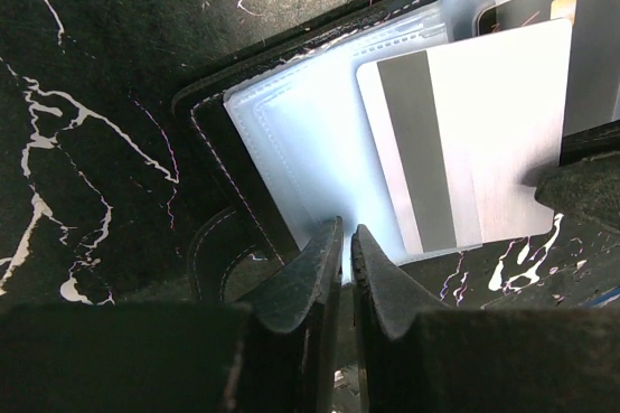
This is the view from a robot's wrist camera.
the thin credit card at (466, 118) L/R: right
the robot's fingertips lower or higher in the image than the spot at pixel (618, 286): higher
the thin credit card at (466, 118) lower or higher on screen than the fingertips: higher
